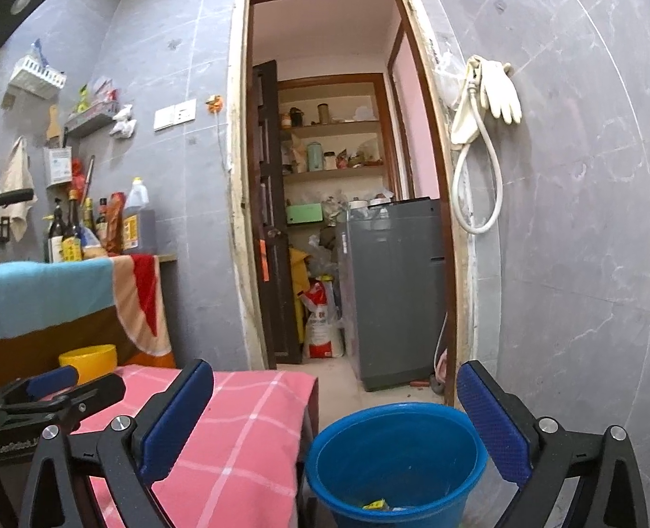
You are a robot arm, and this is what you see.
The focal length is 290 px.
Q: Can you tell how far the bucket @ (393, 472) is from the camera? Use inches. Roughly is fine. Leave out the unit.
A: 18
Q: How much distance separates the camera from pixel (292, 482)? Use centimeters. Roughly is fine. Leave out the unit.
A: 24
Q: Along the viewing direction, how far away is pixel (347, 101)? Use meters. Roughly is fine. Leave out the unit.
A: 2.16
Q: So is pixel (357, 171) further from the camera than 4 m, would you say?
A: No
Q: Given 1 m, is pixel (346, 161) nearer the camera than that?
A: No
